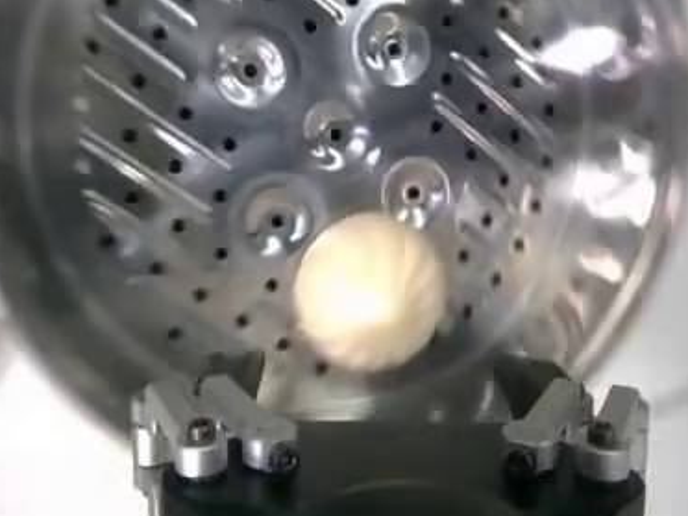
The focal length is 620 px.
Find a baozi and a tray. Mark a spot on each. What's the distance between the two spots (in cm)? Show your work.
Baozi: at (370, 293), depth ≈ 27.8 cm
Tray: at (311, 65), depth ≈ 29.9 cm
Difference in the image plane ≈ 11.2 cm
Depth difference = 29.9 - 27.8 = 2.1 cm
Straight-line distance = sqrt(difference in the image plane^2 + depth difference^2) = sqrt(11.2^2 + 2.1^2) = 11.4 cm
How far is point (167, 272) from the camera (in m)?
0.293
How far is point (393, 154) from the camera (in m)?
0.315
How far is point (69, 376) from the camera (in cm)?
22.1
